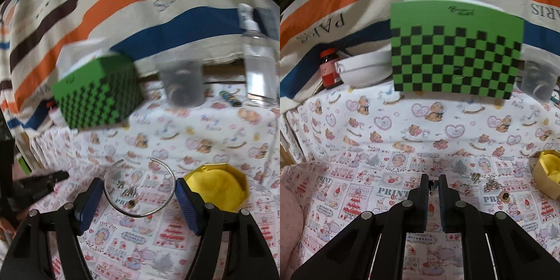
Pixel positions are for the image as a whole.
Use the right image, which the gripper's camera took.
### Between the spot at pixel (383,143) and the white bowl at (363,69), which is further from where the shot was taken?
The spot at pixel (383,143)

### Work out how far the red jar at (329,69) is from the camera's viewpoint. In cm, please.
About 21.9 centimetres

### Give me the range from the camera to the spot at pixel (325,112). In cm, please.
About 23.6 centimetres

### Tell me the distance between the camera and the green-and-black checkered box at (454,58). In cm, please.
About 13.7 centimetres

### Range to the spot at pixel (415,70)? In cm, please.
About 15.4 centimetres

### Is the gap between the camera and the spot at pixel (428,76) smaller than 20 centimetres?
Yes

